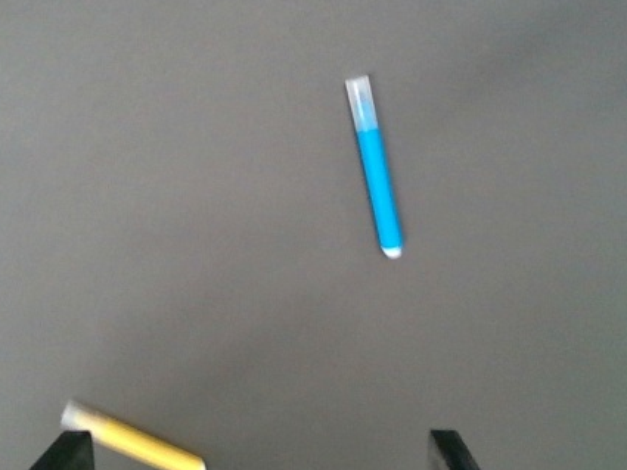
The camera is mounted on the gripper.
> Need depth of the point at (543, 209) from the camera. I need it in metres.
0.444 metres
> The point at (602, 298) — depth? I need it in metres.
0.483 metres
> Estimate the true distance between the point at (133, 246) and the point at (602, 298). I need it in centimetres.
38.2 centimetres
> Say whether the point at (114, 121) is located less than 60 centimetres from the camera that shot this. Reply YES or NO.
YES
